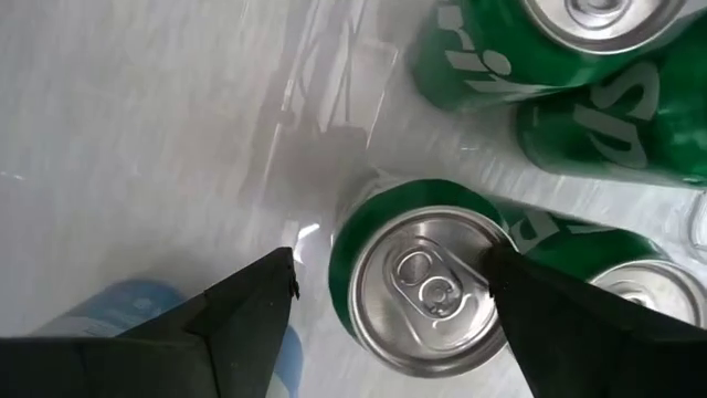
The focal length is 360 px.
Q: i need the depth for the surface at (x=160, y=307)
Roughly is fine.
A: 18 cm
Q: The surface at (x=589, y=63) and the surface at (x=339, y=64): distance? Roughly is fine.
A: 14 cm
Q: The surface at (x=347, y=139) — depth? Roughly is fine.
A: 22 cm
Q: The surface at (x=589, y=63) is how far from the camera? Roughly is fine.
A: 11 cm
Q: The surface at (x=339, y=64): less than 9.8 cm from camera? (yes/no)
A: no
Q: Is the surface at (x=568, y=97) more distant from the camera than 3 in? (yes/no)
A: yes
